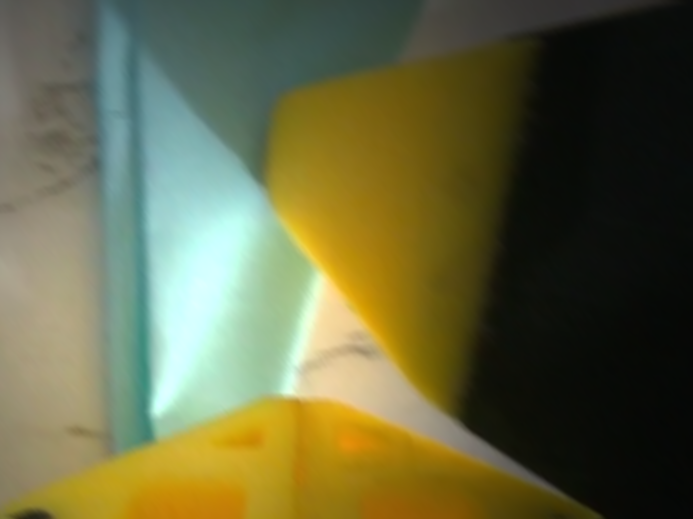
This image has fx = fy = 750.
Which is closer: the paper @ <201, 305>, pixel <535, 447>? Pixel <535, 447>.
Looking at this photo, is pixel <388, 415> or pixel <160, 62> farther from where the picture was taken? Pixel <388, 415>.
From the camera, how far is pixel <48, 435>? 8.4 cm.
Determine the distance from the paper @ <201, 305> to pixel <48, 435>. 2.3 cm.
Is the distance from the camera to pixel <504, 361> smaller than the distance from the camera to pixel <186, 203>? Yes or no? Yes.
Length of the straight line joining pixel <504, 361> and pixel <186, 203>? 4.3 cm.
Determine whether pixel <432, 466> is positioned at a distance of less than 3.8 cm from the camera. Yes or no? No.
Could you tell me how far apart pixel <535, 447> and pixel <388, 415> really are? 5.4 cm.
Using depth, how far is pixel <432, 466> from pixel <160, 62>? 5.3 cm.
